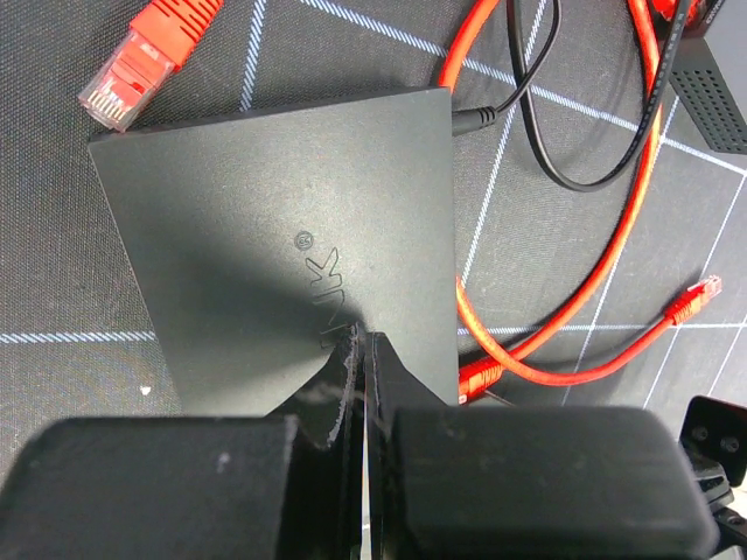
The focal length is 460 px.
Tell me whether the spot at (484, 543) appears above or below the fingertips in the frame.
below
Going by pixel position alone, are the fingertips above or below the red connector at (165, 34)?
below
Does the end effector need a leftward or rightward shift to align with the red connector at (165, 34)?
left
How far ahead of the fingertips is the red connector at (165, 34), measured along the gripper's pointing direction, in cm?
3.0
